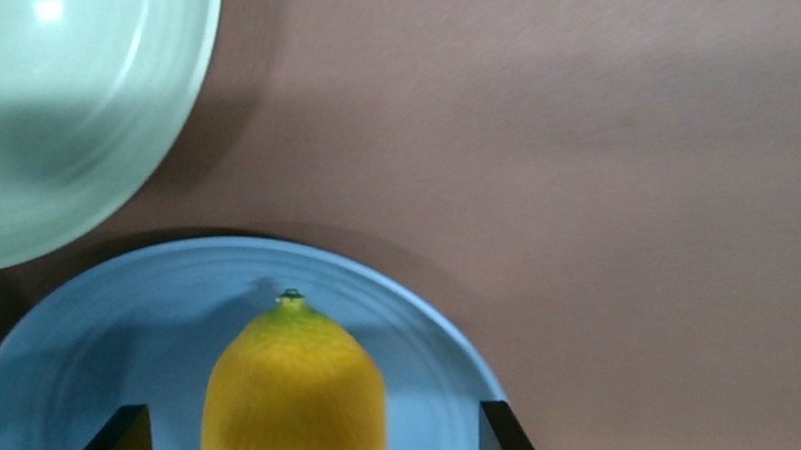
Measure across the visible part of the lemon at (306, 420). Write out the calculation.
True size ≈ 5.4 cm
Endpoints: (203, 420), (385, 420)
Size in the image = 385 - 203 = 182 px
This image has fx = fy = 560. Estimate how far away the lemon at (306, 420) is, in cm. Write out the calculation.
Depth = focal length * true size / size in the image = 560 * 5.4 / 182 = 16.6 cm
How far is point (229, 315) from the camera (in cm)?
19.8
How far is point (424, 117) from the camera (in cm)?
19.0
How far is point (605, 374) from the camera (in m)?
0.214
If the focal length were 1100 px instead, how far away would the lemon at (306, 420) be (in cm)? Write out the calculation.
Depth = focal length * true size / size in the image = 1100 * 5.4 / 182 = 32.6 cm
